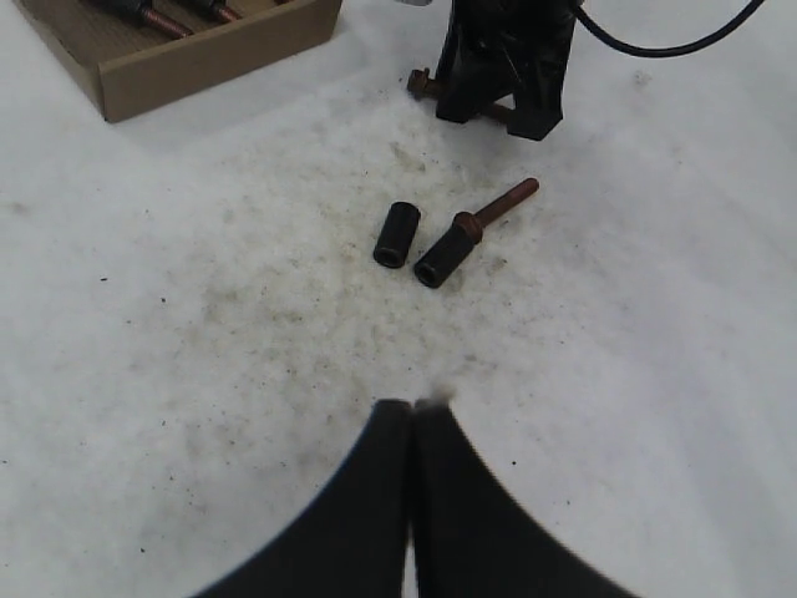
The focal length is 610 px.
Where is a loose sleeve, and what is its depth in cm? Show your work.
Pixel: (396, 236)
Opposite edges: (385, 267), (408, 204)
Size in the image = sqrt((408 - 385)**2 + (267 - 204)**2) = 67 px
True size ~ 3.7 cm
Depth = focal length * true size / size in the image = 610 * 3.7 / 67 = 33.7 cm
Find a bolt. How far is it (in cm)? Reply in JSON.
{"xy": [448, 256], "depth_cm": 32.8}
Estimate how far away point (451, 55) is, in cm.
36.8
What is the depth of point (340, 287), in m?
0.318
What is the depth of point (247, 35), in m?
0.341
